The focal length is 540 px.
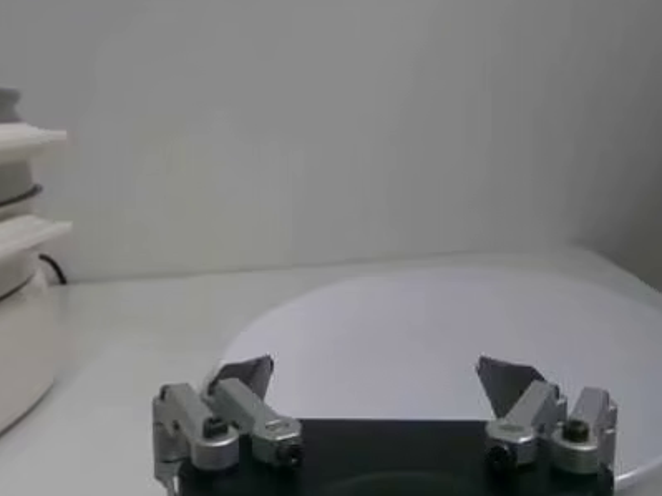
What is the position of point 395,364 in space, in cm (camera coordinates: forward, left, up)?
(41.1, -4.9, -8.8)

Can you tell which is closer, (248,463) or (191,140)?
(248,463)

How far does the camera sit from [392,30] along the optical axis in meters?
0.60

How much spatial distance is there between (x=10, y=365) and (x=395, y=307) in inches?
11.60

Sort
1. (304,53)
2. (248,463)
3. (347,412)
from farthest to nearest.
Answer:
1. (304,53)
2. (347,412)
3. (248,463)

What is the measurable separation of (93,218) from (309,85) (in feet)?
1.00

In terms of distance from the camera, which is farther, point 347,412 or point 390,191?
point 390,191

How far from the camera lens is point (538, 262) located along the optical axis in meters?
0.62

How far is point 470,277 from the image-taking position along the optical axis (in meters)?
0.51

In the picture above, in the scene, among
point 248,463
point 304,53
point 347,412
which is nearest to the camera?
point 248,463

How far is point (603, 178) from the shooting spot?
2.110 ft

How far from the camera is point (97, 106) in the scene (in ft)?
2.07

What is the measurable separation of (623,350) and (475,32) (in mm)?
386

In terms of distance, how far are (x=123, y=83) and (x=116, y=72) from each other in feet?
0.05

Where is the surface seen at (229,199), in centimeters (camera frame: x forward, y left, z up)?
(65.8, 12.1, 5.8)

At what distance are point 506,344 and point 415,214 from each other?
0.26 metres

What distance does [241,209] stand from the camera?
661mm

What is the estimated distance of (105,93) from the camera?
62.8cm

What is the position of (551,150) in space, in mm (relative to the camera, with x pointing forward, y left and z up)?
(634, -263, 117)

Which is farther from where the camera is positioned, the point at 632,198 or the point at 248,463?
the point at 632,198

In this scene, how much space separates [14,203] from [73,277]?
1.149ft

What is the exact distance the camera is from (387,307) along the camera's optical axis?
0.48 metres

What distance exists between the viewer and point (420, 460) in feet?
0.48
